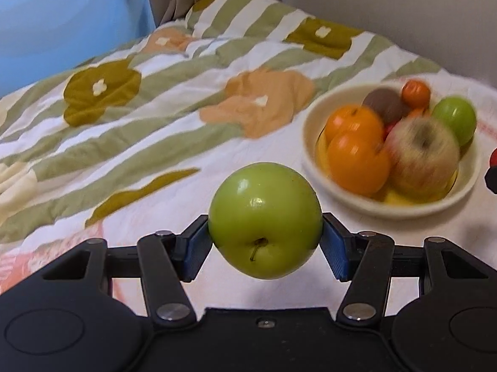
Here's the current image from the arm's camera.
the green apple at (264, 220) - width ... 1.9 inches
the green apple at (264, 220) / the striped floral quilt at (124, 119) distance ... 27.7 inches
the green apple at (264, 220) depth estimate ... 4.7 inches
